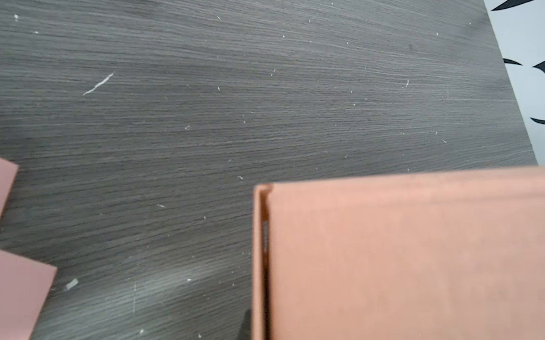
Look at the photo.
Let me know the depth of the surface at (58, 12).
A. 113 millimetres
B. 71 millimetres
C. 180 millimetres
D. 44 millimetres
Answer: C
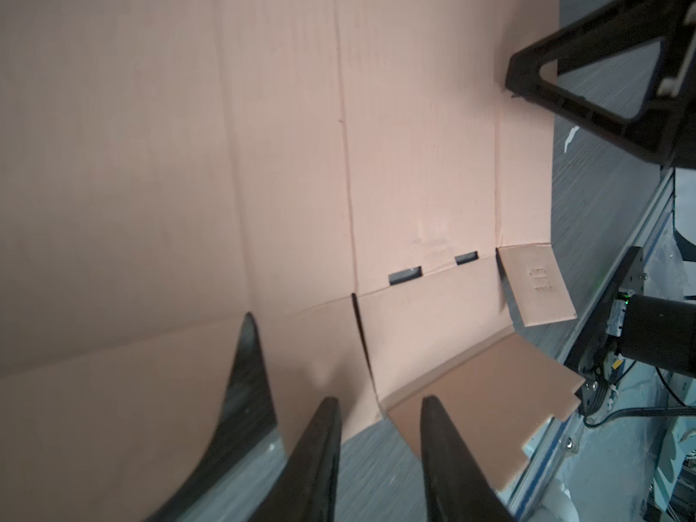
Let me know the depth of the surface at (187, 93).
A. 78 millimetres
B. 43 millimetres
Answer: A
